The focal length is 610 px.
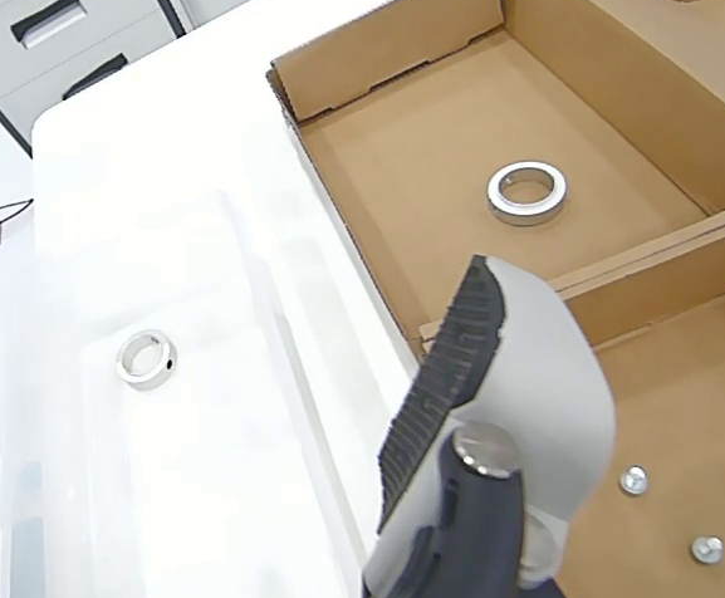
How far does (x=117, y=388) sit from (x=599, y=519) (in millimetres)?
341

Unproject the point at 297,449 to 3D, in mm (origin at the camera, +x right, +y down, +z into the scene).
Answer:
(-46, 102, 414)

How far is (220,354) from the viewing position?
46.5 centimetres

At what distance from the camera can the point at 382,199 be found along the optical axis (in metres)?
0.516

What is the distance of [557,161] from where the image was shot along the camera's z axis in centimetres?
50.2

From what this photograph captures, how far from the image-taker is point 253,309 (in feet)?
1.582

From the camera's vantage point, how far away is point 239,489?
405 mm

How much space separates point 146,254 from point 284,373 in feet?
0.659

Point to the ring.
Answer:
(147, 357)

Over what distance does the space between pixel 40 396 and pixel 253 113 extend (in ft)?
1.160

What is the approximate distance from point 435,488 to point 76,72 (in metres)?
1.144

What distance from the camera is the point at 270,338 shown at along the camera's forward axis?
0.465 metres

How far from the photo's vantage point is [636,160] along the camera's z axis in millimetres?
490

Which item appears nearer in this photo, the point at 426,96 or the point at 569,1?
the point at 569,1

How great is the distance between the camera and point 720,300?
0.422 m

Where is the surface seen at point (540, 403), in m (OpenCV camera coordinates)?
(0.022, 0.014, 0.089)

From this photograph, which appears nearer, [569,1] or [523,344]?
[523,344]

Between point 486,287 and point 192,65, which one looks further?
point 192,65
